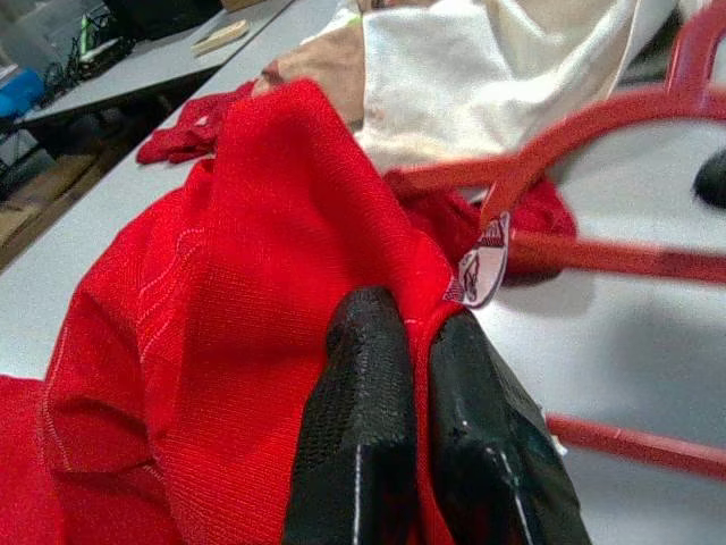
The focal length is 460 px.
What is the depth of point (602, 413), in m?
0.196
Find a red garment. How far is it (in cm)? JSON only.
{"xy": [187, 362], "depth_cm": 9.5}
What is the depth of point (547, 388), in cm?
21.3
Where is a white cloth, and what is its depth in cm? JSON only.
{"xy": [467, 78], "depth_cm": 31.5}
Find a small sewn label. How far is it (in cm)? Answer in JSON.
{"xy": [482, 266], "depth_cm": 8.7}
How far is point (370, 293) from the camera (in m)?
0.083
